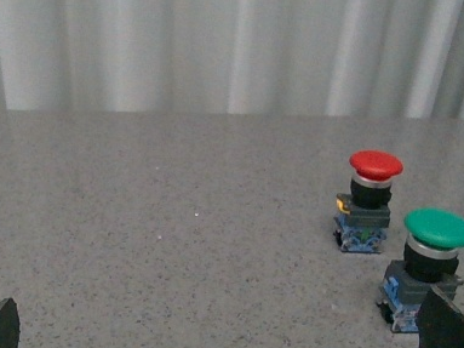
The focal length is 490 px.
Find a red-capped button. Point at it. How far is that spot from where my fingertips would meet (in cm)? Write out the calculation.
Where the fingertips would meet: at (208, 310), depth ≈ 10.2 cm
Red-capped button: at (377, 165), depth ≈ 35.6 cm
Forward = object depth - fingertip depth = 35.6 - 10.2 = 25.4 cm
Right of the fingertips ≈ 14.8 cm
Down from the fingertips ≈ -5.3 cm
Total distance = √(forward² + right² + down²) = √(25.4² + 14.8² + (-5.3)²) = 29.9 cm
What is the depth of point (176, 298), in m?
0.34
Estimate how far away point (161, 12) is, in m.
0.65
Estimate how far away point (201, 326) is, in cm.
31.5
